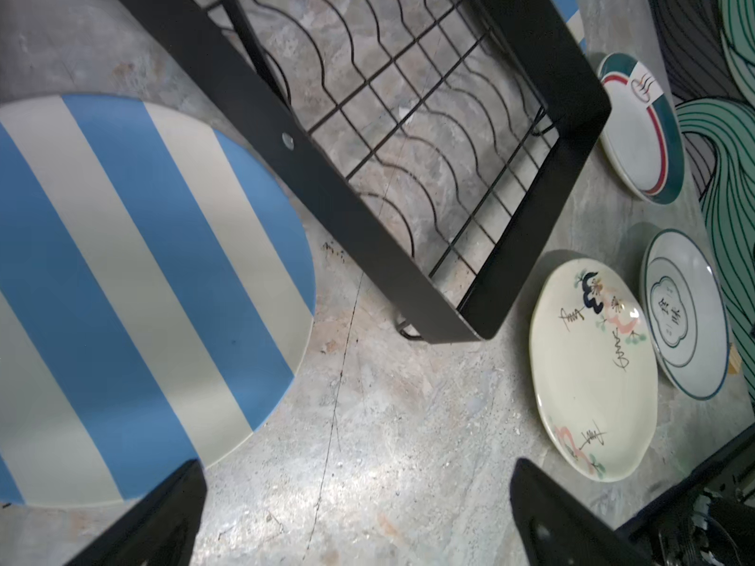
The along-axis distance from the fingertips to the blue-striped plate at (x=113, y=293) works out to 9 centimeters.
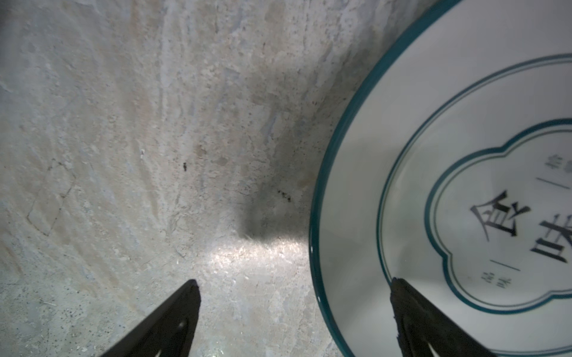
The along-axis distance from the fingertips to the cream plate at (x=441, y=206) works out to 2 centimeters.
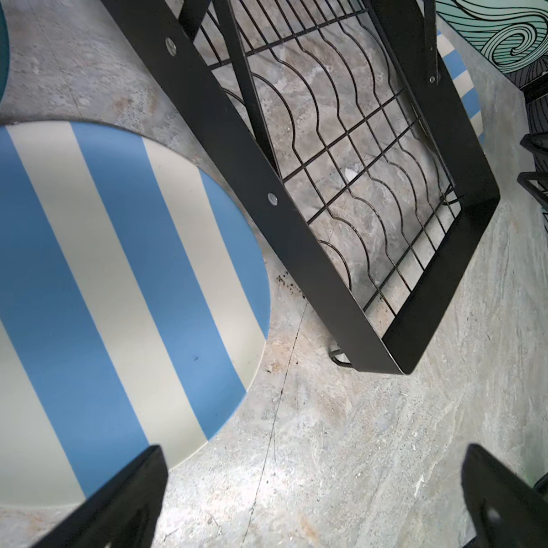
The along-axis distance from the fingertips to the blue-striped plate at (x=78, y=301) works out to 9 centimeters.
